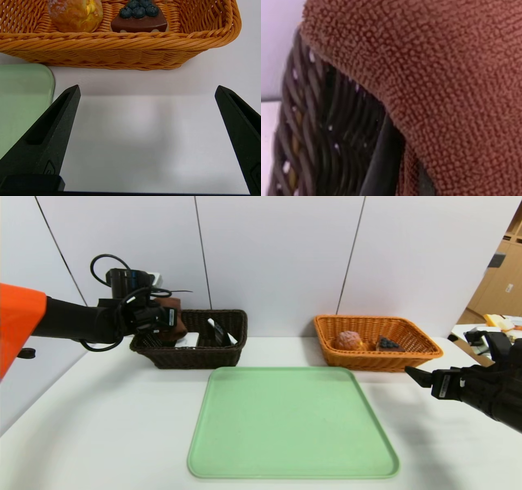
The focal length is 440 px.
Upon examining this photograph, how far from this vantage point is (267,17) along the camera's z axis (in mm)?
206

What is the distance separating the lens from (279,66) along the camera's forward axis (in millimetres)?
245

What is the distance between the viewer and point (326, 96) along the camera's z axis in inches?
6.15

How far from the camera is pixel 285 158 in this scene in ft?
0.480

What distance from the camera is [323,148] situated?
151 mm

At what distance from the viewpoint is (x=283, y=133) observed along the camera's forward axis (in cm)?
14.9

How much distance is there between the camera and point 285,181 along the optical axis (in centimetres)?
14.2

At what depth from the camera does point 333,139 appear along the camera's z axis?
0.158 meters
